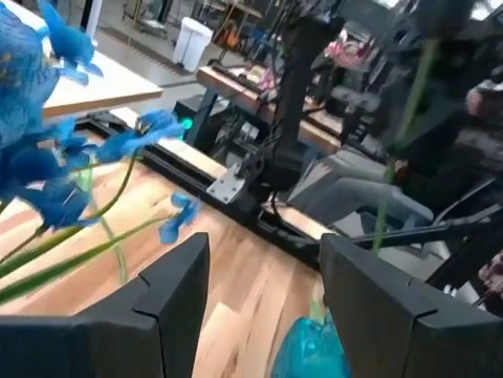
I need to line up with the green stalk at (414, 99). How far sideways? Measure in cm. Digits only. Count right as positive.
14.0

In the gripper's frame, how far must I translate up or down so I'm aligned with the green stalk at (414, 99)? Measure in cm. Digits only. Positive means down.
-3.1

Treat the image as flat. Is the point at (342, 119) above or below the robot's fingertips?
above

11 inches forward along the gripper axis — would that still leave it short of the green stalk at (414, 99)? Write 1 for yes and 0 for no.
0

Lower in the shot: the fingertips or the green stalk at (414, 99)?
the fingertips

